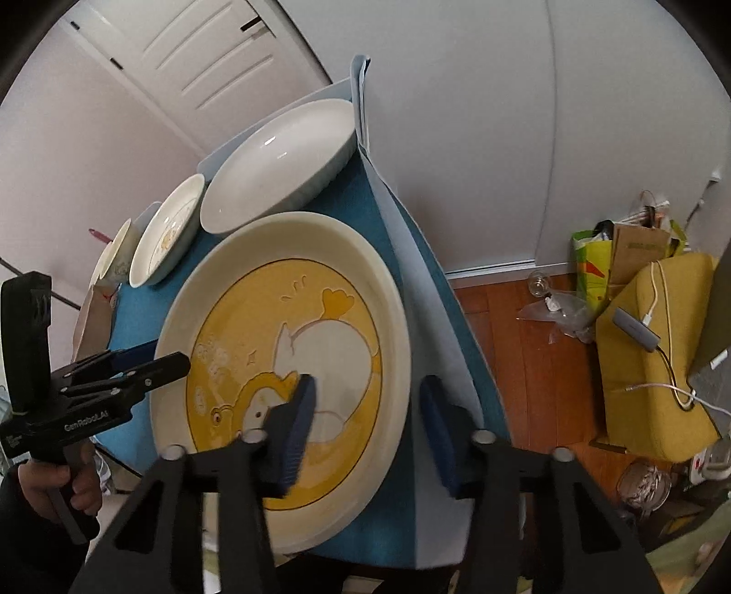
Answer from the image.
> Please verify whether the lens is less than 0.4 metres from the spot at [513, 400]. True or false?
False
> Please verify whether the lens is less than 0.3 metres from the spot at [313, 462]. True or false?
True
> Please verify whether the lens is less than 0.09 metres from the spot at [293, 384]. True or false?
False
